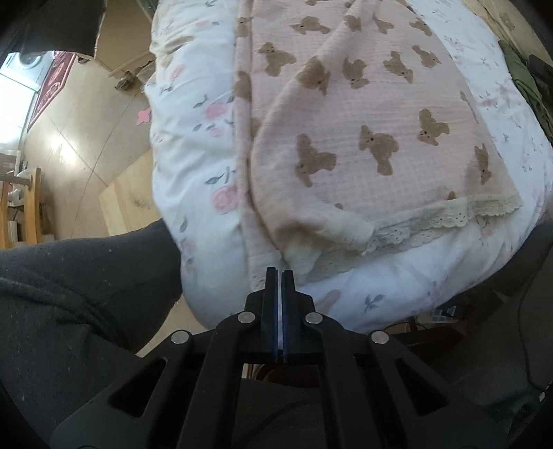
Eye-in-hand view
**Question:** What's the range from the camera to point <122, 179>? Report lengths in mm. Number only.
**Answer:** 587

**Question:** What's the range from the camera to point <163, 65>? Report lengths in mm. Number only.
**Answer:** 166

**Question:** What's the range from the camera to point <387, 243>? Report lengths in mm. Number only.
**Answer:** 160

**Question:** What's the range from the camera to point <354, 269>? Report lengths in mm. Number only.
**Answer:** 165

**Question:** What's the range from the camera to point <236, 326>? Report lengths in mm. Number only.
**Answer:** 71

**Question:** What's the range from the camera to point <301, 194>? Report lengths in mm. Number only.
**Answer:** 147

